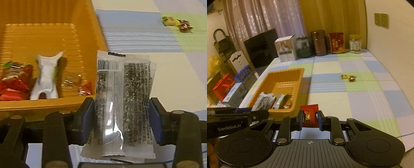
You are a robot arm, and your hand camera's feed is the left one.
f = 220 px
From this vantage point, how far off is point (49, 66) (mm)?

Around 354 mm.

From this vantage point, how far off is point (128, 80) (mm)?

Around 160 mm.

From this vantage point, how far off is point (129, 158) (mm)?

Around 147 mm.

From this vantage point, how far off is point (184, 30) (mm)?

Around 506 mm.

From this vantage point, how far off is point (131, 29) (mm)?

Around 485 mm.

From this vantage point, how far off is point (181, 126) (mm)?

Around 91 mm.

